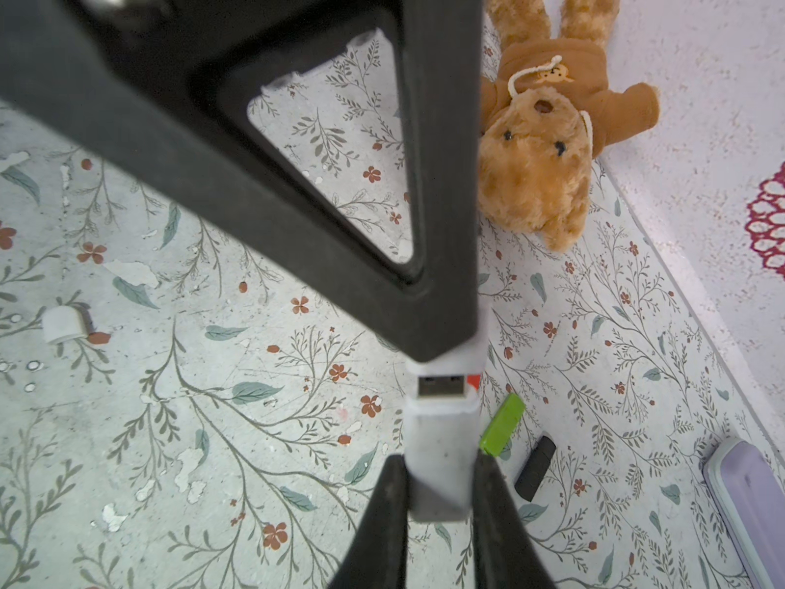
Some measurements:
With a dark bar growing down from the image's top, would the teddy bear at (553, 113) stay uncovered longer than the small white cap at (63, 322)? no
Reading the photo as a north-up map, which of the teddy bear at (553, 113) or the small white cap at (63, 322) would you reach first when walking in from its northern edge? the teddy bear
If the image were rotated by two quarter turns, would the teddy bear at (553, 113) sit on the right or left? left
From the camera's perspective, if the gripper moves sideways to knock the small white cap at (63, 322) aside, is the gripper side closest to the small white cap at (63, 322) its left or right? left
